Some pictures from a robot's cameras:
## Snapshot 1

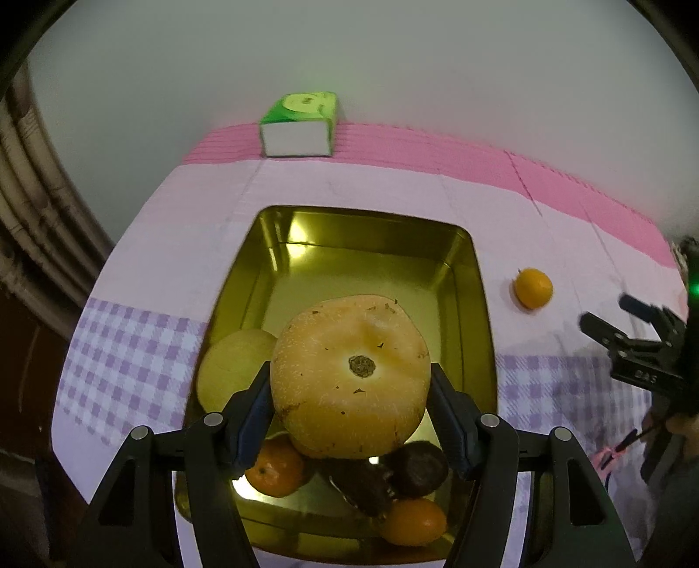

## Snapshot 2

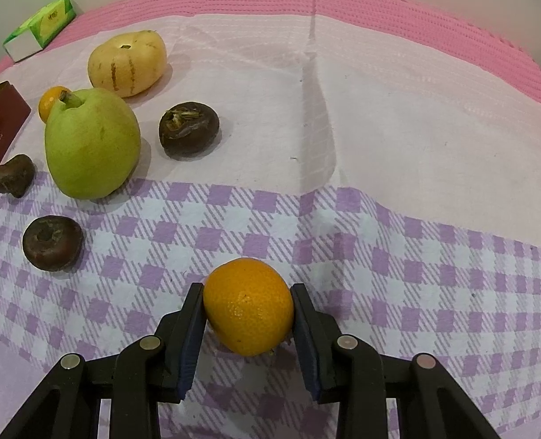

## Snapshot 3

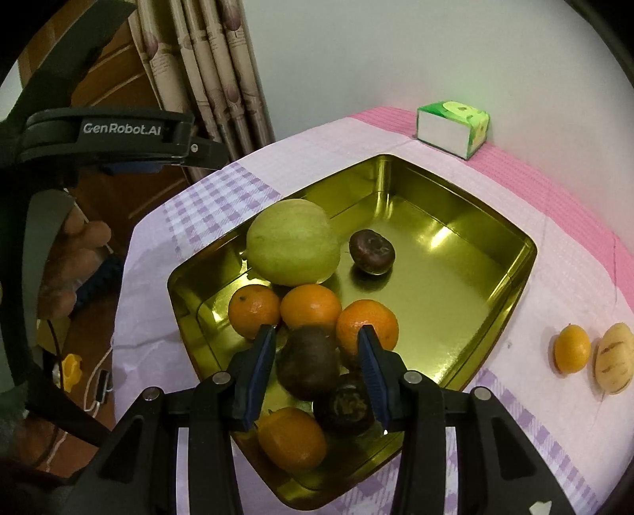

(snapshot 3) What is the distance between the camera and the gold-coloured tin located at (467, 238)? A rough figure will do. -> The depth is 197 mm.
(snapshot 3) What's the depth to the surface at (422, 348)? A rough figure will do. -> I'd estimate 152 mm.
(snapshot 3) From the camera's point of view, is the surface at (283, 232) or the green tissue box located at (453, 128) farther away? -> The green tissue box located at (453, 128) is farther.
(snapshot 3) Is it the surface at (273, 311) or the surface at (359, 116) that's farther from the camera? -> The surface at (359, 116) is more distant.
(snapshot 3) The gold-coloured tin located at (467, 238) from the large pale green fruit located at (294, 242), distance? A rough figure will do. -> roughly 164 mm
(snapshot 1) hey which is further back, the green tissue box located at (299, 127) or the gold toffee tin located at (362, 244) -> The more distant is the green tissue box.
